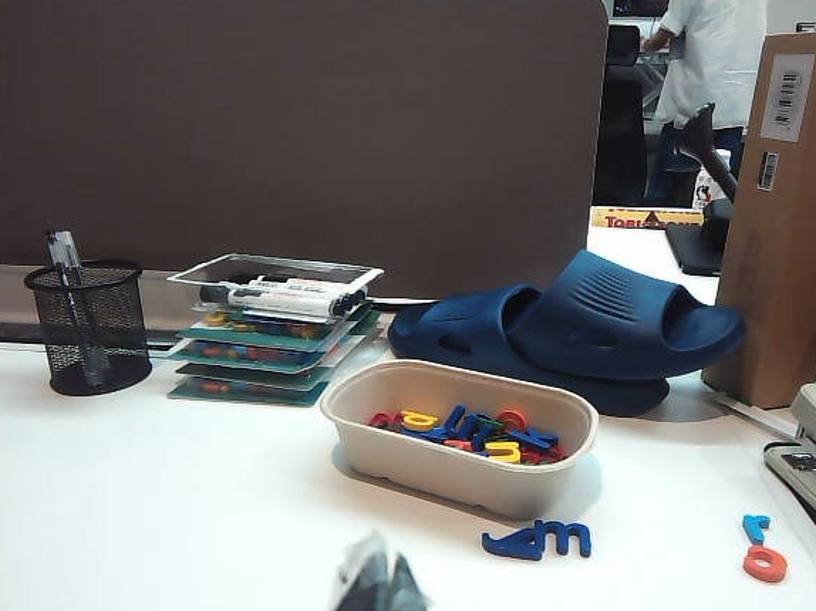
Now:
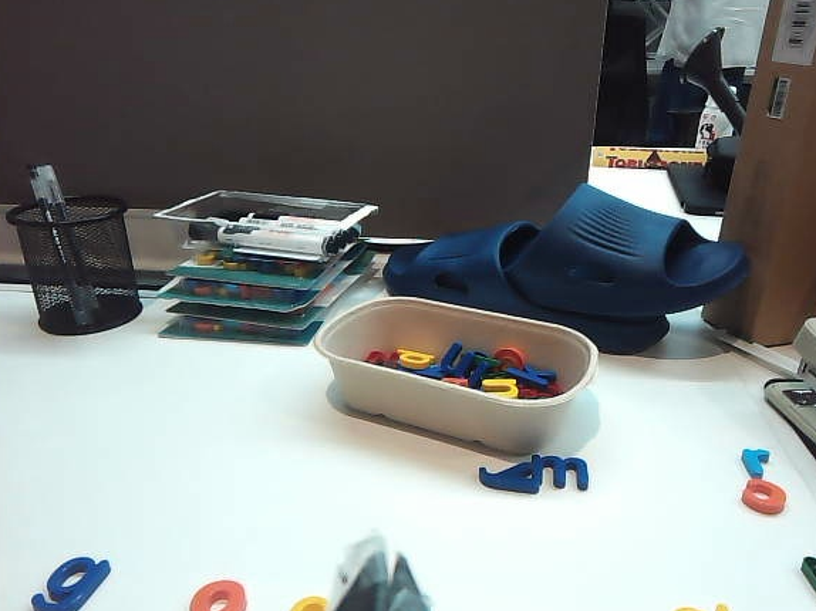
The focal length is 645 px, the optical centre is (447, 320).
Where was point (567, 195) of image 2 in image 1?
[567, 262]
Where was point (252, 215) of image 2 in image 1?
[261, 277]
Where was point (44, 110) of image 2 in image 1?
[64, 176]
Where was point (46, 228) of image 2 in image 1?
[62, 291]
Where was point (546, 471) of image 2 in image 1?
[549, 536]
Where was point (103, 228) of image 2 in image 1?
[117, 291]
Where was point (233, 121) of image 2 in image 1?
[246, 187]
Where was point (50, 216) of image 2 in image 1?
[66, 280]
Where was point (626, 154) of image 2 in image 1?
[624, 214]
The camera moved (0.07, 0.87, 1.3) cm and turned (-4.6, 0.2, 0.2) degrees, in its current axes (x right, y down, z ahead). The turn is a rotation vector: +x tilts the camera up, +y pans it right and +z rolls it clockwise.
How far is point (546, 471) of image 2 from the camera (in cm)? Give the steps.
Match in image 1: (549, 536)
Lens distortion: small
Without the rotation = (549, 536) rotated by (4.6, -0.2, -0.2) degrees = (545, 479)
Shift in y = 479 − 471 = 8 px, too small to triangulate
Depth by eye ≈ 39.1 cm
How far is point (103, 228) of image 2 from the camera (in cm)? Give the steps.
Match in image 1: (117, 291)
Lens distortion: small
Without the rotation = (117, 291) rotated by (4.6, -0.2, -0.2) degrees = (112, 240)
Shift in y = 240 − 228 = 12 px
Pixels from centre = 240 − 320 = -80 px
Depth = (focal length × move down − pixels from centre × move ahead) / shift = (645 × 0.87 − (-80) × 1.3) / 12 = (561.15 − (-104)) / 12 = 665.15 / 12 = 55.4 cm
